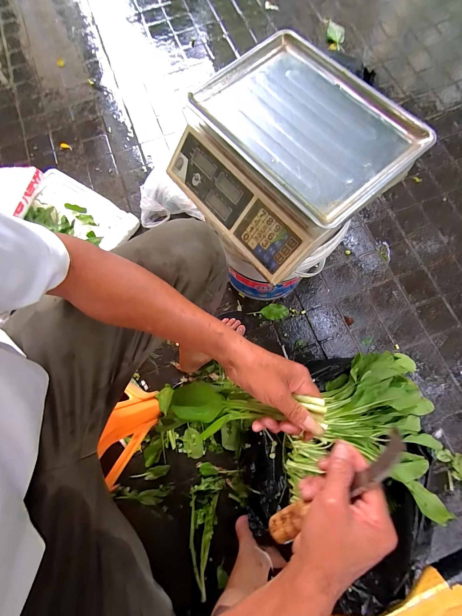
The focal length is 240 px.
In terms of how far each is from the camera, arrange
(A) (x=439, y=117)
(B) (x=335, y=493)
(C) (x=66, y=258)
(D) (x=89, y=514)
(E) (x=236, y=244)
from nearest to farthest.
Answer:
(B) (x=335, y=493)
(C) (x=66, y=258)
(D) (x=89, y=514)
(E) (x=236, y=244)
(A) (x=439, y=117)

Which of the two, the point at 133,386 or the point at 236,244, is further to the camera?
the point at 133,386

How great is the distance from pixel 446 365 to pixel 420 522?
1.471ft

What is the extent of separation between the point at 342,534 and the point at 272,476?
42.4cm

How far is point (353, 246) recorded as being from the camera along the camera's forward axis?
0.832 m

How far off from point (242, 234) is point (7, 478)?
0.419 metres

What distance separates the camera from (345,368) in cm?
59.3

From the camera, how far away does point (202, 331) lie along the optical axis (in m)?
0.284

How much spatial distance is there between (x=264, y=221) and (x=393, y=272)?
0.643 meters

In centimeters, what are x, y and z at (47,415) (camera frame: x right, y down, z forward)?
(-23.2, 13.6, 31.0)

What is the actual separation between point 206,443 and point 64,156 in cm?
120.6

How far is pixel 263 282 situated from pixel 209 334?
360 mm

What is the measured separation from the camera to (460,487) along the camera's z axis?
688 millimetres

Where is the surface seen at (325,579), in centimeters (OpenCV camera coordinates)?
(8.1, 23.2, 20.9)

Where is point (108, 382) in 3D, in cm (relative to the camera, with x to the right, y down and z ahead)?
(-17.5, 10.7, 35.2)

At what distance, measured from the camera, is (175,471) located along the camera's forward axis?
696 millimetres

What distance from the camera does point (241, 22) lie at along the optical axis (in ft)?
3.545

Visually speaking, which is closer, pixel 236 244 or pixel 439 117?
pixel 236 244

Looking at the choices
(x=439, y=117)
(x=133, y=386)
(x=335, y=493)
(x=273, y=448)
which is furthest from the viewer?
(x=439, y=117)

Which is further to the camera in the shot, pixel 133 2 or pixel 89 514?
pixel 133 2

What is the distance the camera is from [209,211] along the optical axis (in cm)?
45.7

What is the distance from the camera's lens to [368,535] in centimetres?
21.7

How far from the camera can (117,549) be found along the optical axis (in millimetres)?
303
